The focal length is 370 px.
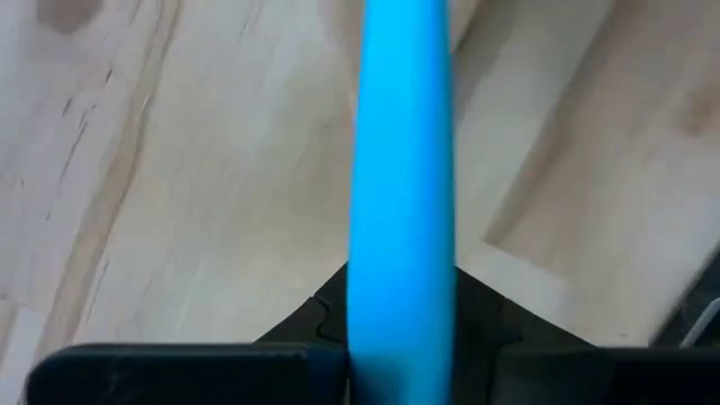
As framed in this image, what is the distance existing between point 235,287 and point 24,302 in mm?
71

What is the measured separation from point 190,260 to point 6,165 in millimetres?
62

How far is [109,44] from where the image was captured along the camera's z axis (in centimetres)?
10.8

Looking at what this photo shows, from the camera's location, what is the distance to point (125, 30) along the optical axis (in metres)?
0.11

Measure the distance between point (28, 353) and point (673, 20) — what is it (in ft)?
0.83

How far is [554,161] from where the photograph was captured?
0.433ft

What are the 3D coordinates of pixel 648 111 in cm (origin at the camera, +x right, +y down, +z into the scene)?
(10.4, -3.4, 13.1)

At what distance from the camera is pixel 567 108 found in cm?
12.8

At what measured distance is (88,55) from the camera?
0.11 metres

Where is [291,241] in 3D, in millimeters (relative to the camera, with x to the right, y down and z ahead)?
(-25, 13, 129)

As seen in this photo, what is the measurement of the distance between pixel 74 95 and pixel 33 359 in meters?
0.10

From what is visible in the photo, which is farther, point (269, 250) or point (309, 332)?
point (269, 250)

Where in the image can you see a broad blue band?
[399,169]

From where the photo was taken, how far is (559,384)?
41 millimetres

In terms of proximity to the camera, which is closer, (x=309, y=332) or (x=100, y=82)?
(x=309, y=332)

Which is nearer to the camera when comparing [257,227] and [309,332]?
[309,332]

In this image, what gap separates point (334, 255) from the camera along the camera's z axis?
5.20 inches

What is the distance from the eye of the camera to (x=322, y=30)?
4.47 inches
